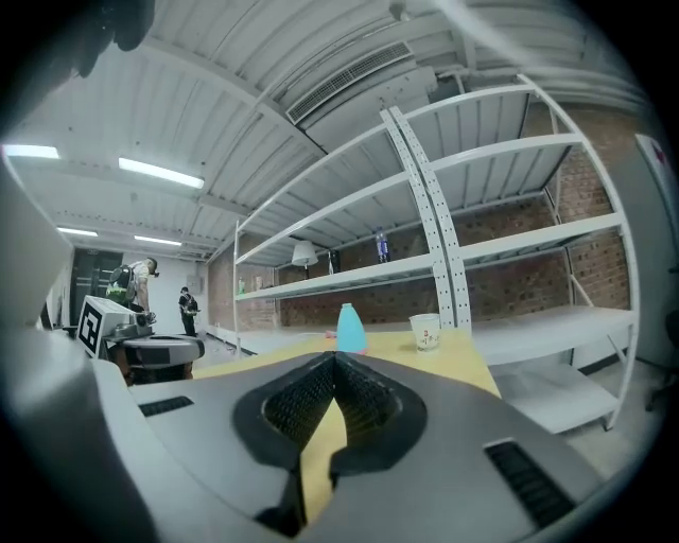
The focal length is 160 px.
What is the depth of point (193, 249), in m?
3.981
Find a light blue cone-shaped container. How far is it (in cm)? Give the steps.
Location: (351, 328)
Opposite edges: (336, 328), (364, 328)
Size in pixels = 364 − 336 = 28 px
Real size ≈ 7.3 cm
Distance from the camera = focal length × real size / size in pixels = 160 × 7.3 / 28 = 41.7 cm
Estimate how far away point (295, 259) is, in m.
1.234
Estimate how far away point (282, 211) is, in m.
1.569
